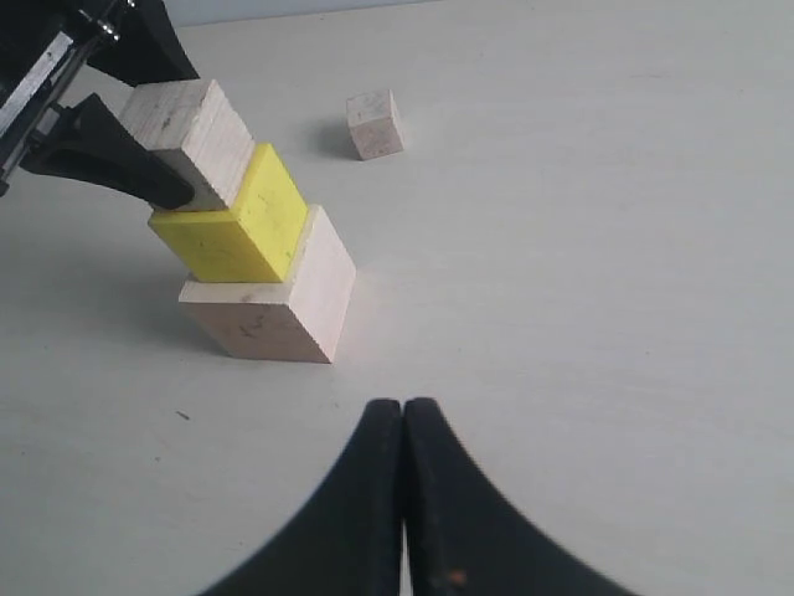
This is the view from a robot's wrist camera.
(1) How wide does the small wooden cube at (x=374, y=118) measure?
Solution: ~0.042 metres.
